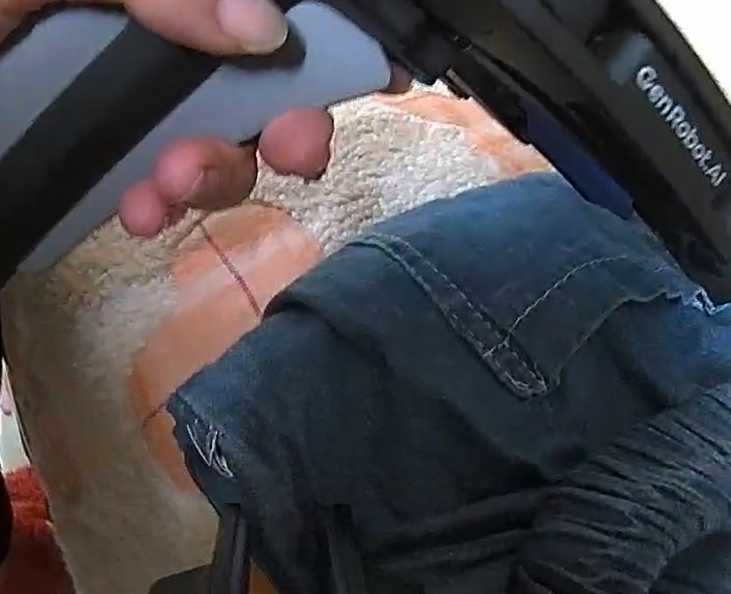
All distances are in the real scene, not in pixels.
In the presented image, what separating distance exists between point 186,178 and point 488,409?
7.7 cm

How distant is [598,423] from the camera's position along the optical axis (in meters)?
0.138

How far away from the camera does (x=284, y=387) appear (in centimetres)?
13.1

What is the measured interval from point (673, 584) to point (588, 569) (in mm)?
24

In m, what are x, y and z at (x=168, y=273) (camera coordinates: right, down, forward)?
(-0.058, -0.008, 0.181)

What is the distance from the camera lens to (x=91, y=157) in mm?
99

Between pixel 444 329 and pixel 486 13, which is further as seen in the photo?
pixel 444 329

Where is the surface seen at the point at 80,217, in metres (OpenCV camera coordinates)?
(-0.051, -0.015, 0.106)

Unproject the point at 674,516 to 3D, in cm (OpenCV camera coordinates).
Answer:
(6.3, 4.1, 11.1)

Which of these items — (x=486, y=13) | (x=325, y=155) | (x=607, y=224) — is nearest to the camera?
(x=486, y=13)

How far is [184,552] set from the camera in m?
0.140

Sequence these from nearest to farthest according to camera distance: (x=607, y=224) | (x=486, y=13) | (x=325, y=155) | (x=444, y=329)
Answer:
(x=486, y=13) → (x=325, y=155) → (x=444, y=329) → (x=607, y=224)

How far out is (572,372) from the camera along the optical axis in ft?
0.463

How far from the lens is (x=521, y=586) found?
4.58 inches

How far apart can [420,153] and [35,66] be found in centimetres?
15.5

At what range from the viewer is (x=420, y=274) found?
0.147 metres

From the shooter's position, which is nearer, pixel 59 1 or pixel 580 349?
pixel 59 1

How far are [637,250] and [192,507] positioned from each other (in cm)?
13.5

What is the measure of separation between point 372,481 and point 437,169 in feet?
0.418

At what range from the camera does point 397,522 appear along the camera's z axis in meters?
0.124

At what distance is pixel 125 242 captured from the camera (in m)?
0.190

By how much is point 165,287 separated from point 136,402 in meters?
0.036

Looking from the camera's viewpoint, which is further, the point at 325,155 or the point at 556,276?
the point at 556,276
